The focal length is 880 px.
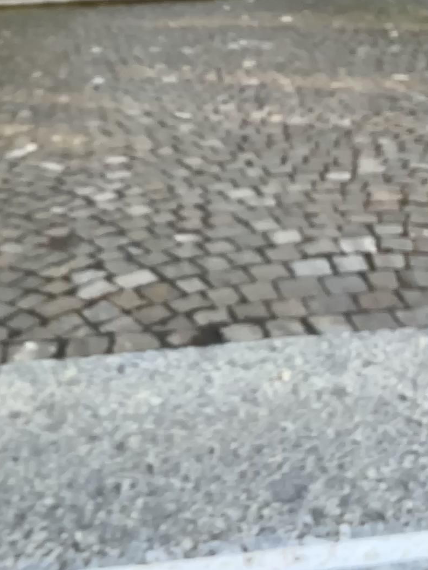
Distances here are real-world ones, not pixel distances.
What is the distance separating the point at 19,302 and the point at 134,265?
33 centimetres

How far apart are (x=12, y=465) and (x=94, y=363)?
37 cm

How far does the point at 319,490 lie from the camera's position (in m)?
1.41

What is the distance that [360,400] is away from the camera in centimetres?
166

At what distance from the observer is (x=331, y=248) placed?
7.75ft

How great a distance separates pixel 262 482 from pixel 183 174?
1.77 m

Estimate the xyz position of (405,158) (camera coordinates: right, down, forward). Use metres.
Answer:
(0.67, -0.45, 3.14)

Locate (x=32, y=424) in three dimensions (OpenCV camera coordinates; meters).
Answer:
(-0.32, 0.25, 1.60)

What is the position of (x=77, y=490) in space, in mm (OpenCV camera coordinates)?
(-214, 320, 1415)

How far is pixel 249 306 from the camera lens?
2.05 m

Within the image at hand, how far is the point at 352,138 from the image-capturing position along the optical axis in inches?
135

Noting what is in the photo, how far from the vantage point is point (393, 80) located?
174 inches

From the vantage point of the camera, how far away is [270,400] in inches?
65.6

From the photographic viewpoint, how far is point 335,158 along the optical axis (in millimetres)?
3176

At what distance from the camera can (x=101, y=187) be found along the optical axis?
116 inches
